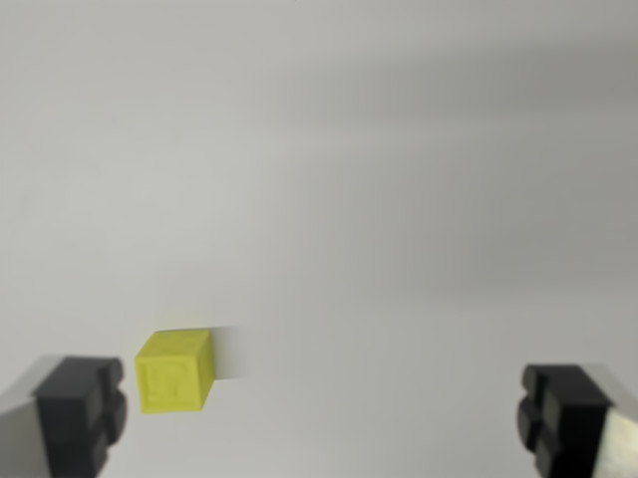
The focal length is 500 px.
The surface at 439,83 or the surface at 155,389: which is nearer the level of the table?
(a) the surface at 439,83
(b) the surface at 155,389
(a)
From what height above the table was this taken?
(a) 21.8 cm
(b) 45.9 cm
(b)
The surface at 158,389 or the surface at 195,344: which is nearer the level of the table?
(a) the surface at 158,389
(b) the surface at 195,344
(b)
